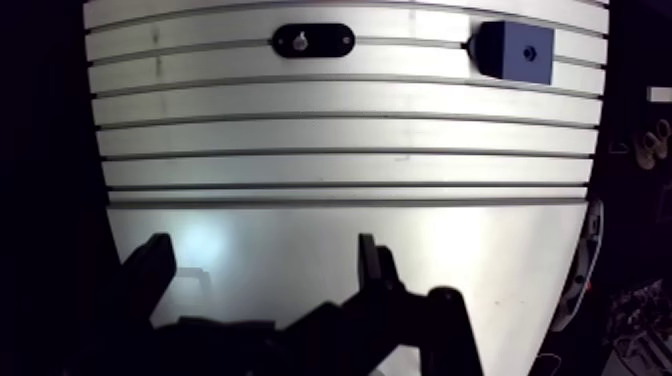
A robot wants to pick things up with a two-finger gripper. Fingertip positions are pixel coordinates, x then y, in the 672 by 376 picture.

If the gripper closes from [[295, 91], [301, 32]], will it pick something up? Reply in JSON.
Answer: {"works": false, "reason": "finger_hits_object"}

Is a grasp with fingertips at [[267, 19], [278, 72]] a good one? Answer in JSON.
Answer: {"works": false, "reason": "slips"}

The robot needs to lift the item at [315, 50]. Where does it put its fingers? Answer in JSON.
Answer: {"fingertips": [[313, 14], [313, 65]]}

